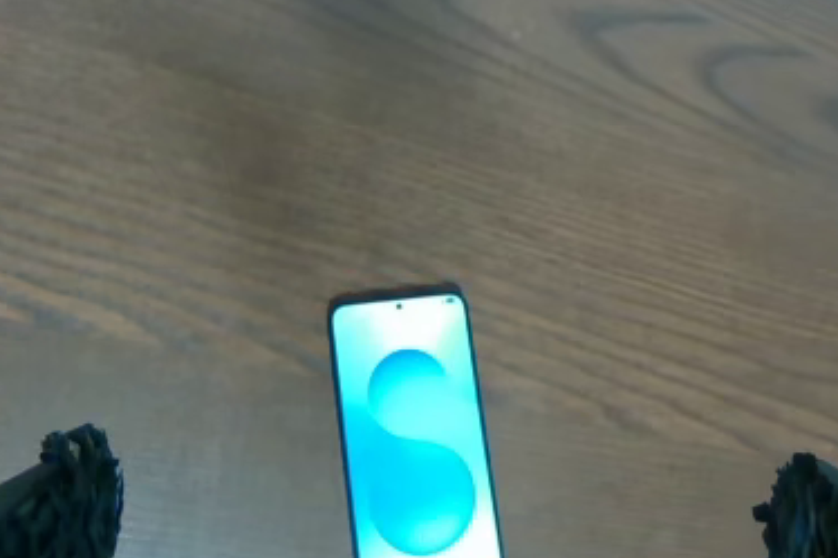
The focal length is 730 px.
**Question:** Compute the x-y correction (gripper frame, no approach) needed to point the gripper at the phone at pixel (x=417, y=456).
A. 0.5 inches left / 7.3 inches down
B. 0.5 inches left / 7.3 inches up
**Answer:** A. 0.5 inches left / 7.3 inches down

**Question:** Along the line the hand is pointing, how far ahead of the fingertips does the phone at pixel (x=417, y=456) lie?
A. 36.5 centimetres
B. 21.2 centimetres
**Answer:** B. 21.2 centimetres

